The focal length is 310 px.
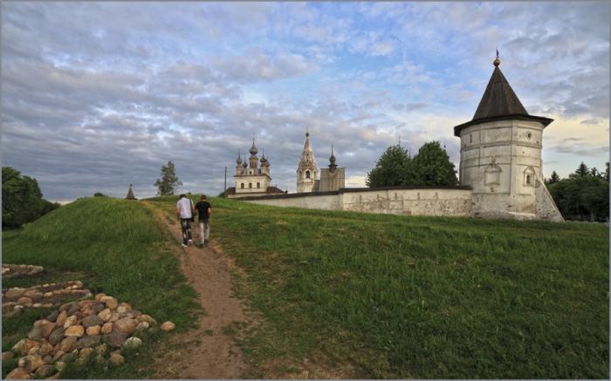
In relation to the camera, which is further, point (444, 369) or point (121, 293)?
point (121, 293)

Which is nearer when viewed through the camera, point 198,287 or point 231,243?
point 198,287

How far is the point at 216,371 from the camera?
4.56 m

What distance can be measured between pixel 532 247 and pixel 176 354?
34.9ft

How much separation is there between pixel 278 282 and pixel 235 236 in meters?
4.81

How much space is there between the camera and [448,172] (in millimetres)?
30250

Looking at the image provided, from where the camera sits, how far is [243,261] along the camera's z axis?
9.39 meters

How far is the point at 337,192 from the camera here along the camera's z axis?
81.6 ft

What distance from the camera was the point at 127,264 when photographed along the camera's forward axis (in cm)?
952

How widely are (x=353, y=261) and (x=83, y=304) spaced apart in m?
6.32

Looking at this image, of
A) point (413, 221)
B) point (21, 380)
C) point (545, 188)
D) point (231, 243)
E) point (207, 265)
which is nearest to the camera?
point (21, 380)

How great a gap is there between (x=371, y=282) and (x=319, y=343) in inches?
103

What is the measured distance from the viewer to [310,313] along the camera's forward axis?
6309 mm

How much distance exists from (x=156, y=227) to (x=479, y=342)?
1249 cm

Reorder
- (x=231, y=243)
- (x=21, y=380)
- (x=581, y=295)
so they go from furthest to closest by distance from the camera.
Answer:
(x=231, y=243)
(x=581, y=295)
(x=21, y=380)

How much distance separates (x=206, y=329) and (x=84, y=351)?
181 centimetres

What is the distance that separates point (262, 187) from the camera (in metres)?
72.1

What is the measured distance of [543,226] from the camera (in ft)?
59.8

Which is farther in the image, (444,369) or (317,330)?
(317,330)

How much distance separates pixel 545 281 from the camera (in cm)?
746

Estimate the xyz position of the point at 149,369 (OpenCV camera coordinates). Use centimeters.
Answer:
(-230, 264, 460)

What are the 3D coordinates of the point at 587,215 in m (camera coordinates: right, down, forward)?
(44.36, 3.98, 48.91)

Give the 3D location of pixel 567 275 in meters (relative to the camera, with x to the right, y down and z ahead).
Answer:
(6.64, 2.14, 7.88)
